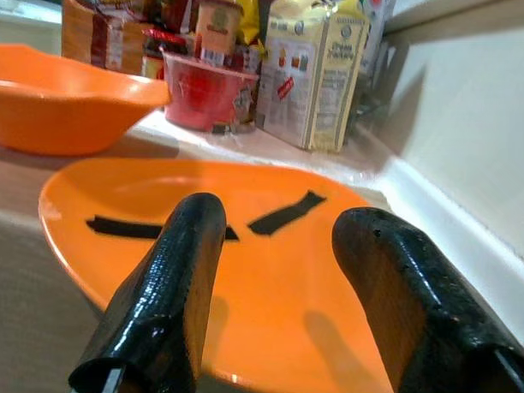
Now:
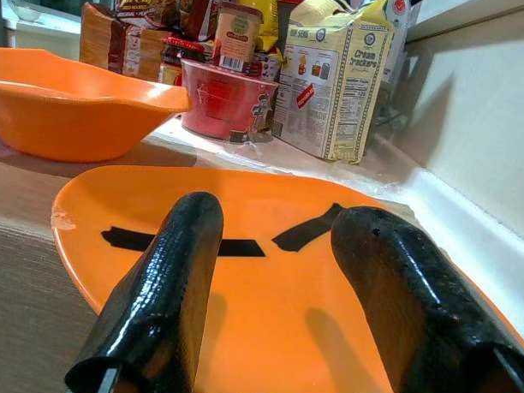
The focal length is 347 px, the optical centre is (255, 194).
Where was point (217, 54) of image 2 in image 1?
[199, 47]
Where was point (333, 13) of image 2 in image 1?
[312, 5]
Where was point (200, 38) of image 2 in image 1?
[182, 30]
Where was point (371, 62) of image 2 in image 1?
[348, 54]
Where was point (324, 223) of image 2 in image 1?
[298, 209]
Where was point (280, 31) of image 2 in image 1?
[261, 23]
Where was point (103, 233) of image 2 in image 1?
[87, 221]
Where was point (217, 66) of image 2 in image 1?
[198, 59]
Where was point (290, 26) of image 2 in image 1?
[270, 19]
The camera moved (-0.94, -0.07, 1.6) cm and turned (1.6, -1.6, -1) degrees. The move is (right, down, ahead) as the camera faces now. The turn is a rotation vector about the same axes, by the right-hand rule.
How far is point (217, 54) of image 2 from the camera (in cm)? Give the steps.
Same point in image 1: (199, 47)
Lens distortion: small
With the camera's turn undone = (199, 47) rotated by (-1.6, 1.6, 1) degrees = (212, 58)
Disparity in x = 212 - 217 = -5 px, too small to triangulate
Depth ≈ 44.9 cm
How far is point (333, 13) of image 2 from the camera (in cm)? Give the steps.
Same point in image 1: (312, 5)
Lens distortion: small
With the camera's turn undone = (312, 5) rotated by (-1.6, 1.6, 1) degrees = (324, 18)
Disparity in x = 324 - 333 = -9 px, too small to triangulate
Depth ≈ 49.6 cm
